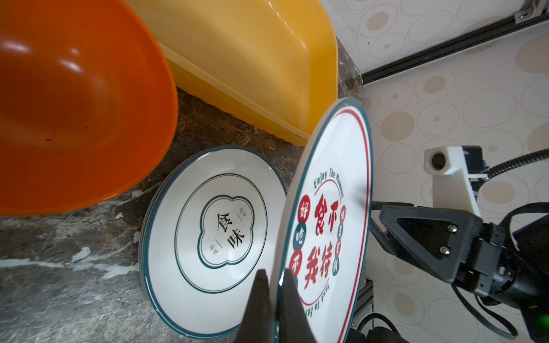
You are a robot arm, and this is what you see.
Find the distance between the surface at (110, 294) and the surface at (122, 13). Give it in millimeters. 204 mm
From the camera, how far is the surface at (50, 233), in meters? 0.147 m
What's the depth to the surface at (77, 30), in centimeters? 11.2 cm
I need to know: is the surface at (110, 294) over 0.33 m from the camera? No
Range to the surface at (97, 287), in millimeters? 165 mm
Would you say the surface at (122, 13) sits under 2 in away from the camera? No
